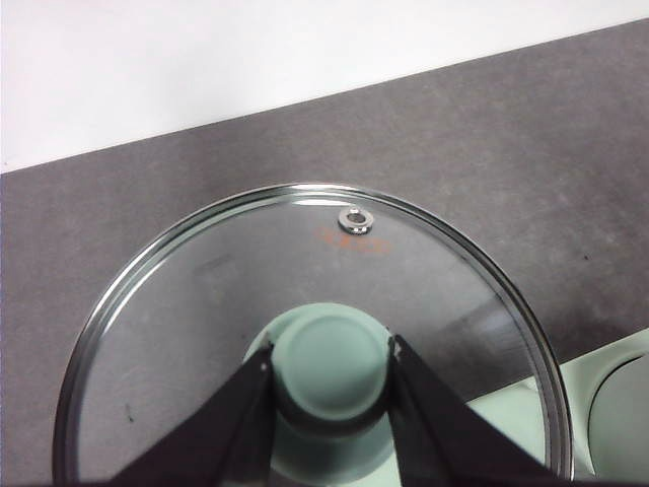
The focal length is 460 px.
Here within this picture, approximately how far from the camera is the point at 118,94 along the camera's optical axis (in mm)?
445

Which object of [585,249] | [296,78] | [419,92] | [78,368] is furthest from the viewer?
[419,92]

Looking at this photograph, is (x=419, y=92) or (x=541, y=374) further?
(x=419, y=92)

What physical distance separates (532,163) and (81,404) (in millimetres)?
509

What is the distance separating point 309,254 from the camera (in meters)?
0.180

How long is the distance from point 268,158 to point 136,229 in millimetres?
155

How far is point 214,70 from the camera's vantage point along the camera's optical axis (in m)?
0.462

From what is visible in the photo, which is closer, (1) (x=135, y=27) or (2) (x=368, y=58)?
(1) (x=135, y=27)

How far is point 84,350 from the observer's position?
148 mm

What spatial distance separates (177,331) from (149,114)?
375mm

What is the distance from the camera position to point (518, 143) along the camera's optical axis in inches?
21.17

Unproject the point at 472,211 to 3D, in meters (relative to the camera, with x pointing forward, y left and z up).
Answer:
(0.491, -0.149, 0.035)

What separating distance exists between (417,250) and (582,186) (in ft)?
1.389

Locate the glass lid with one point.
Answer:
(254, 274)

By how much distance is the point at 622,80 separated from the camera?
0.597 meters

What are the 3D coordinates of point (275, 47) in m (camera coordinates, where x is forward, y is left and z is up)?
(0.465, 0.057, 0.198)

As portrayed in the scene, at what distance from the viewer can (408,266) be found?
7.06 inches

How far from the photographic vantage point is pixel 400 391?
101 millimetres
